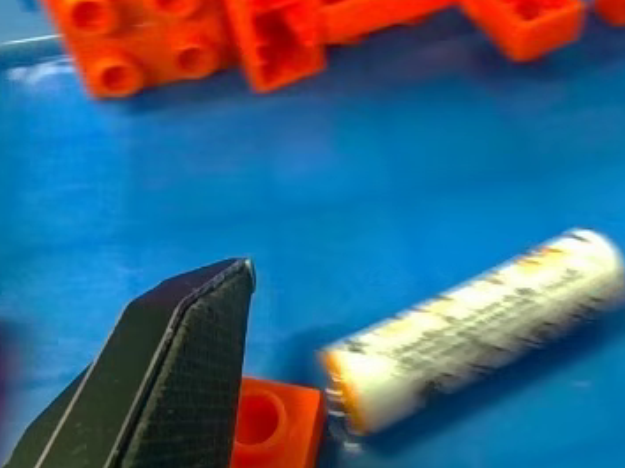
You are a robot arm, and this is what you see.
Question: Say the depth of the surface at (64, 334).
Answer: 12.3 centimetres

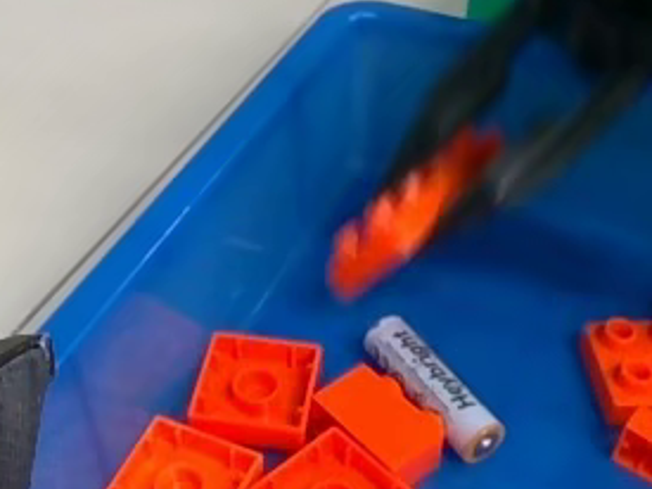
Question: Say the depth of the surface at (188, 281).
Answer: 23.9 centimetres

